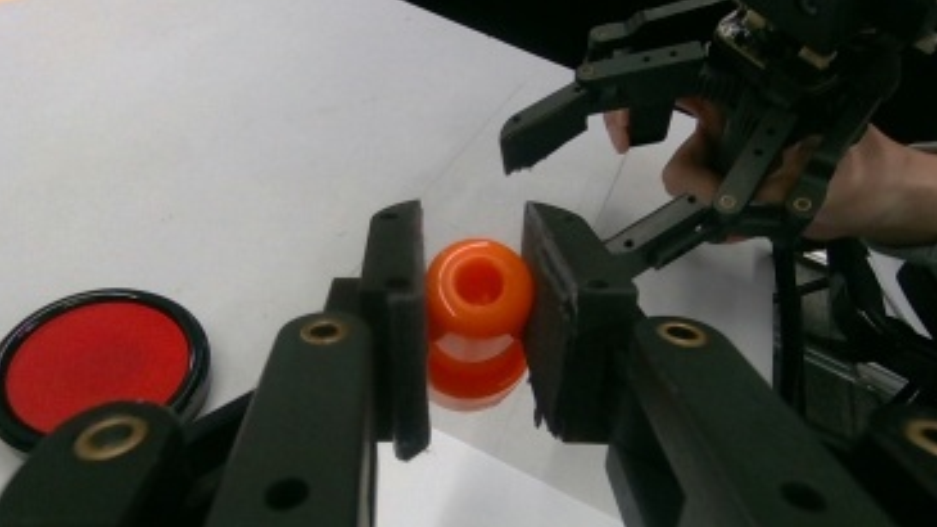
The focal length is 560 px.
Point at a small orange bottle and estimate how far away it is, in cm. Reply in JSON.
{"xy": [476, 273], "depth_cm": 10.4}
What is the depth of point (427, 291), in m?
0.101
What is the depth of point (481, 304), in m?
0.102
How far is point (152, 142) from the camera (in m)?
0.288
